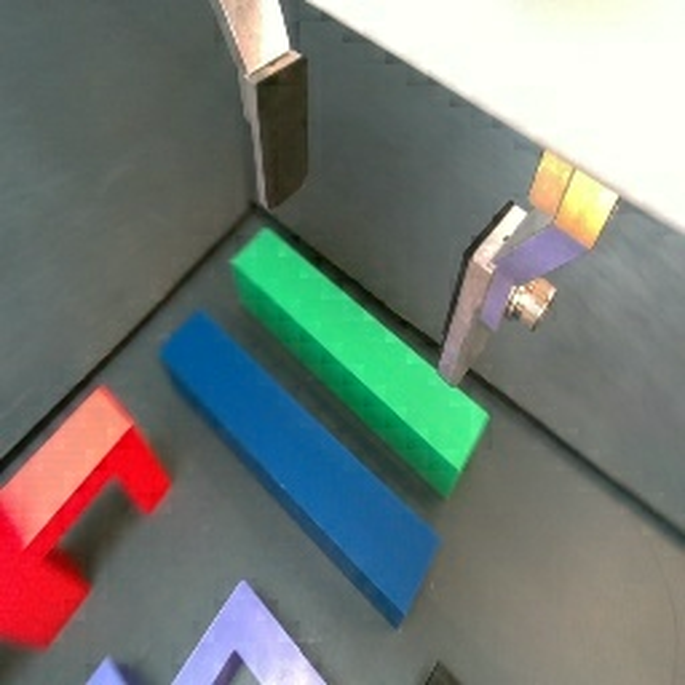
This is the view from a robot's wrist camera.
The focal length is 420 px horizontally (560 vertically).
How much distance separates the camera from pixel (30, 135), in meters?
0.284 meters.

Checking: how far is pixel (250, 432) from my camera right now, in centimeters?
25.6 centimeters.

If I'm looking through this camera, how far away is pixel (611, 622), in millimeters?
244 millimeters.

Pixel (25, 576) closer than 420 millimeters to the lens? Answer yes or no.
Yes.

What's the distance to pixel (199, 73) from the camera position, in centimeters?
35.5 centimeters.

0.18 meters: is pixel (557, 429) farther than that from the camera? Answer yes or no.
Yes.

